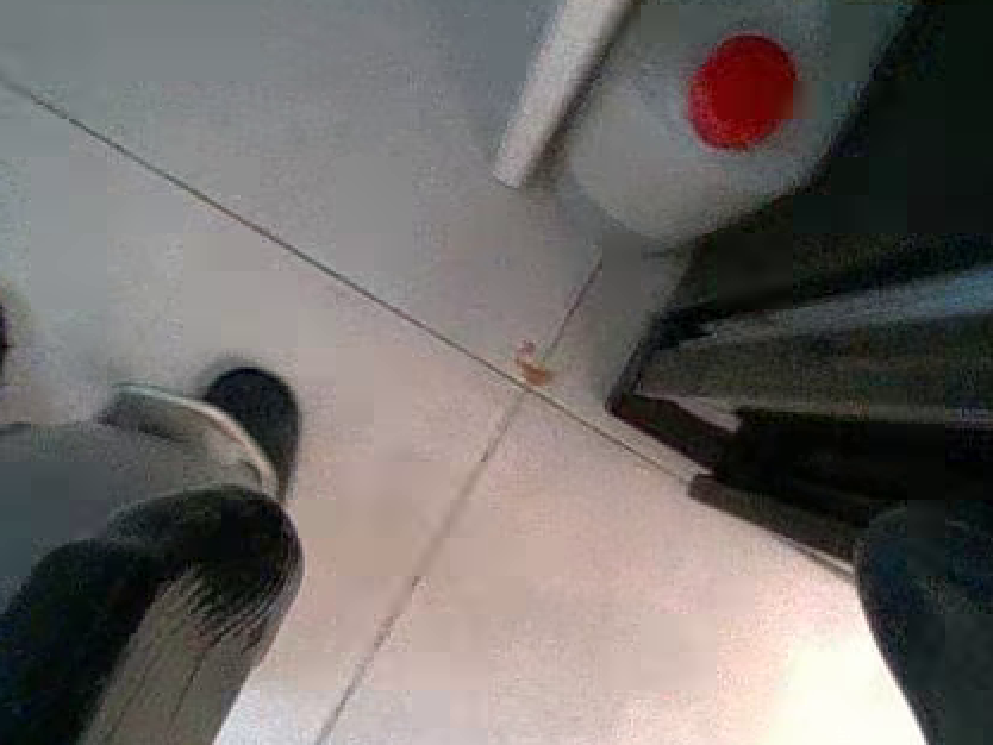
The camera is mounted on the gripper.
depth from camera for the red cap
Report lengths in centimetres. Tell me briefly. Maybe 40.6 cm.
Let's figure out how wide the red cap is. Report lengths in centimetres. Tell me briefly. I'd put it at 4.5 cm.
